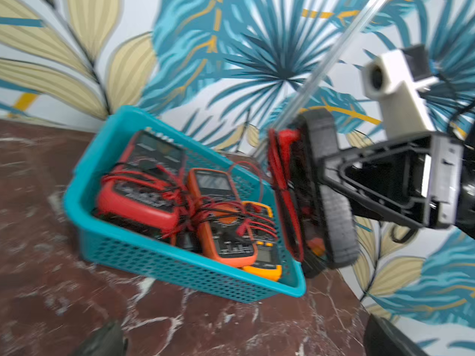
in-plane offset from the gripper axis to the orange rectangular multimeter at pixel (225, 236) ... 0.03 metres to the left, 0.14 metres down
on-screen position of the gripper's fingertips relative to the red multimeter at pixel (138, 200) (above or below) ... below
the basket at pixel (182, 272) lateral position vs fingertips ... 0.09 metres to the left
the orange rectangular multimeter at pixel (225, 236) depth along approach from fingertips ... 0.23 metres
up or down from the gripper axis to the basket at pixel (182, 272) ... down
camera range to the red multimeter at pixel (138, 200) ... 0.28 metres
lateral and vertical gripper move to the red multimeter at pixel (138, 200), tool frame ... 0.12 metres to the left, 0.05 metres down
